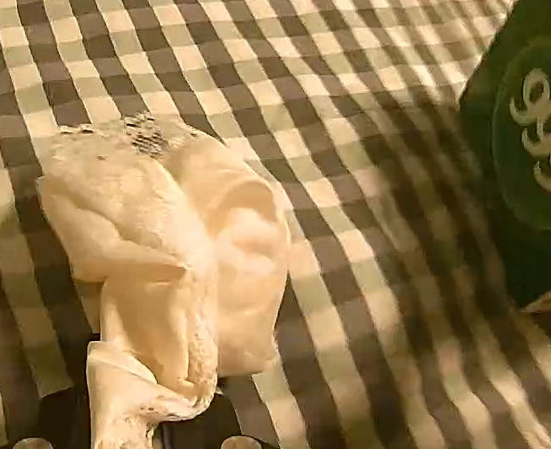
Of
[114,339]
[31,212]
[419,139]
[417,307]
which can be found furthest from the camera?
[419,139]

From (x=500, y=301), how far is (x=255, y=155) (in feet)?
0.31

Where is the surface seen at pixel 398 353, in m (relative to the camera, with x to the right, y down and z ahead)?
(0.036, 0.035, 0.141)

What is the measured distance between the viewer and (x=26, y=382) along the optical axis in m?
0.11

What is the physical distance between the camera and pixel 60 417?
84mm

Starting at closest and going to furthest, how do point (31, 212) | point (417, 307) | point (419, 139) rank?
point (31, 212) < point (417, 307) < point (419, 139)

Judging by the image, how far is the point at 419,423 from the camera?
13.4 centimetres

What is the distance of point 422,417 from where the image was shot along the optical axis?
135mm

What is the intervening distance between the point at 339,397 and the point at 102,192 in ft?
0.26

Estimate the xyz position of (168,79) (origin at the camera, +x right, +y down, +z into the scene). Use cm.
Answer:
(-3.3, -4.7, 16.0)

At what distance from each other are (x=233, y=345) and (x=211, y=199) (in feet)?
0.10

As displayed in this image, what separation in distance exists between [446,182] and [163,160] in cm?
10.7

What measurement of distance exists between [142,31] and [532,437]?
18.5cm

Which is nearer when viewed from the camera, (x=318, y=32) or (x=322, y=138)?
(x=322, y=138)

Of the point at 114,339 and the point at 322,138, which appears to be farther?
the point at 322,138

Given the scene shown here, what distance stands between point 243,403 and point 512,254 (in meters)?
0.10

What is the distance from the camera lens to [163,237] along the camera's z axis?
0.319ft

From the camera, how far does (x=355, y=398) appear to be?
0.433 ft

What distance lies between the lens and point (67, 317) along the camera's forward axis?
0.12 m

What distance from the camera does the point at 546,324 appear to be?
16.0 cm

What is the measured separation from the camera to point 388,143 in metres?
0.17

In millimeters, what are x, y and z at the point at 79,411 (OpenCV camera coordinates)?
(-35, 35, 86)

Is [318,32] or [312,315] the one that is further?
[318,32]
